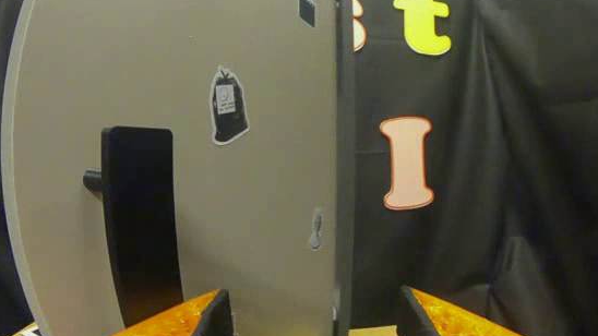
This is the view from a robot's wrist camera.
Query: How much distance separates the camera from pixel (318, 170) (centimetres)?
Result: 36.4 centimetres.
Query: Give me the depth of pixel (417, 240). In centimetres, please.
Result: 98.1 centimetres.
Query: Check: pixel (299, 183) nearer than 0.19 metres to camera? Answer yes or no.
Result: No.
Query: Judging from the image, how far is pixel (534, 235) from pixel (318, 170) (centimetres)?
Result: 80.6 centimetres.
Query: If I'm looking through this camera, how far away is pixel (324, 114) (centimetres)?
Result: 37.1 centimetres.
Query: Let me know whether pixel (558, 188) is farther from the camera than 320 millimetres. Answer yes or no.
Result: Yes.
